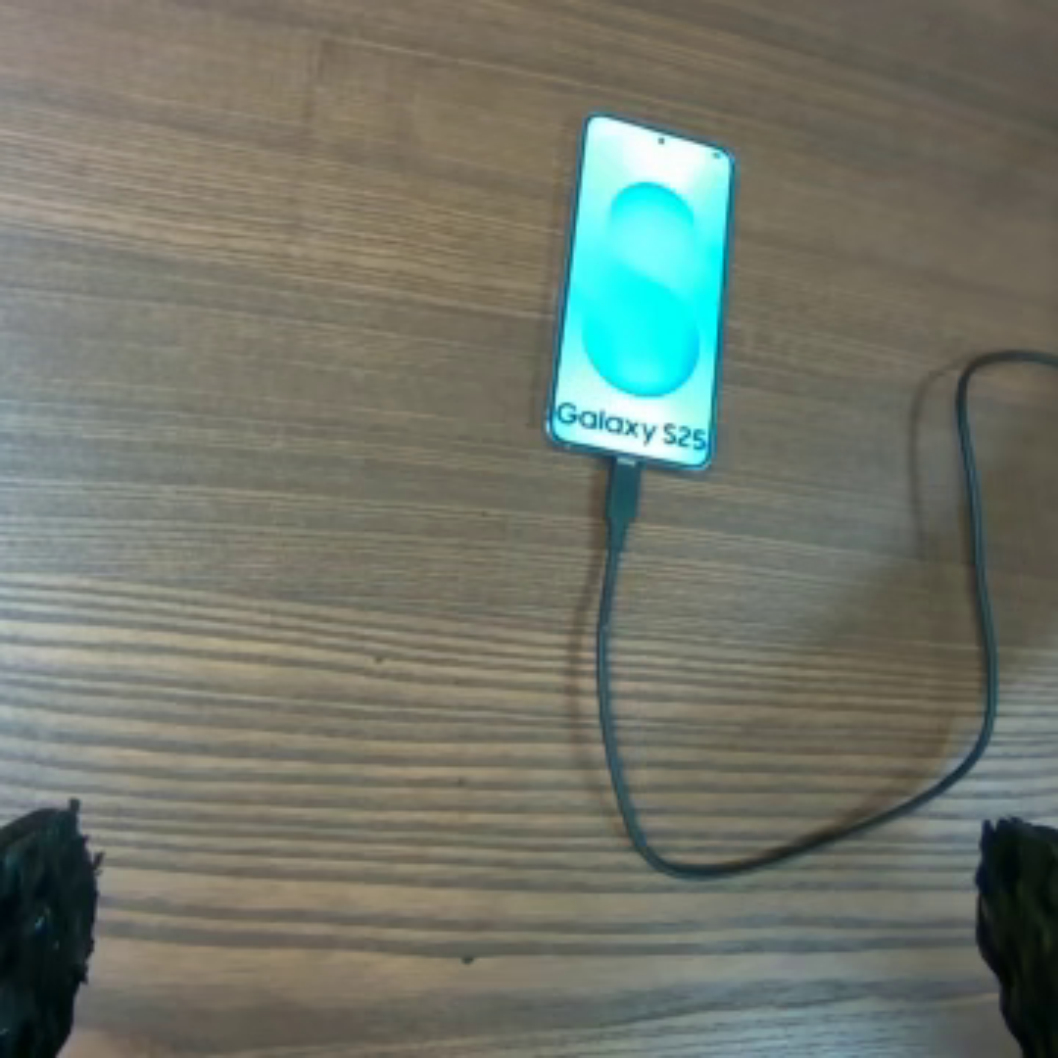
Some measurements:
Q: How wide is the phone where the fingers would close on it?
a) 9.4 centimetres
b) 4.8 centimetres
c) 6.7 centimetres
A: c)
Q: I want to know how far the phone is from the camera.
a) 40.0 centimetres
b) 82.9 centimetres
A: a)
